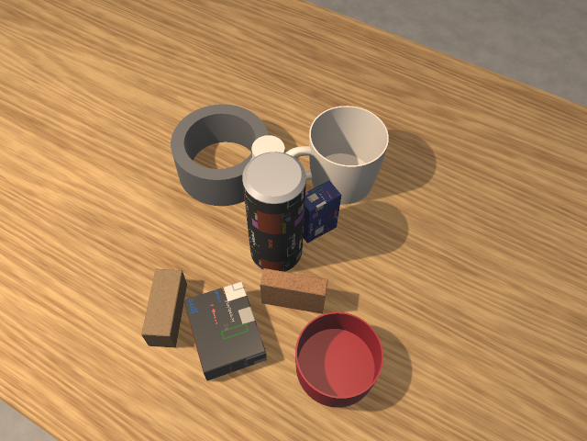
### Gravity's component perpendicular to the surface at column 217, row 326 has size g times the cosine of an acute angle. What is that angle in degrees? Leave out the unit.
0

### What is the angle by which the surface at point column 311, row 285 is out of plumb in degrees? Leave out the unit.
90

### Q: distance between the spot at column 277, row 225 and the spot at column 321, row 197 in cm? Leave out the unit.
7

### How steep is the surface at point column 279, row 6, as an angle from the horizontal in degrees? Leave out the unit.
0

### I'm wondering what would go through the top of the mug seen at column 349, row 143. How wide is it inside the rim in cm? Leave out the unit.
8

